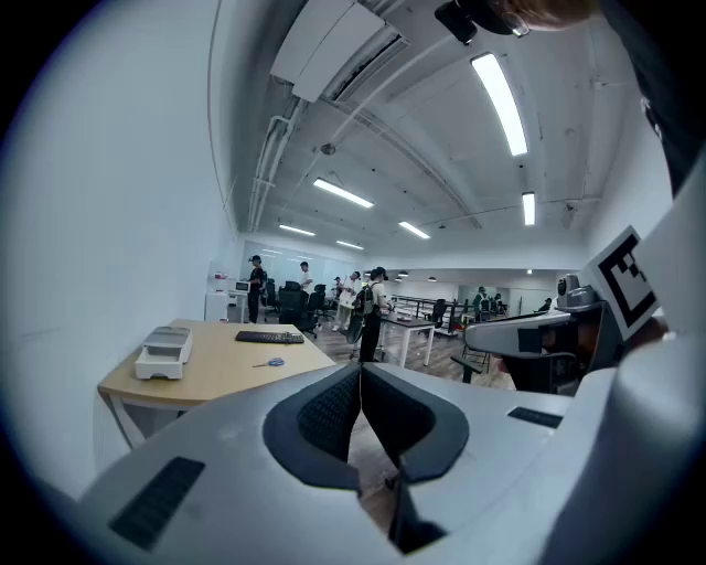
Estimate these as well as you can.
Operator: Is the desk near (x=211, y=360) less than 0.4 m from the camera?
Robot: No
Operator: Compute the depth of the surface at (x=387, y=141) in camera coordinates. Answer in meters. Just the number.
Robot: 2.02
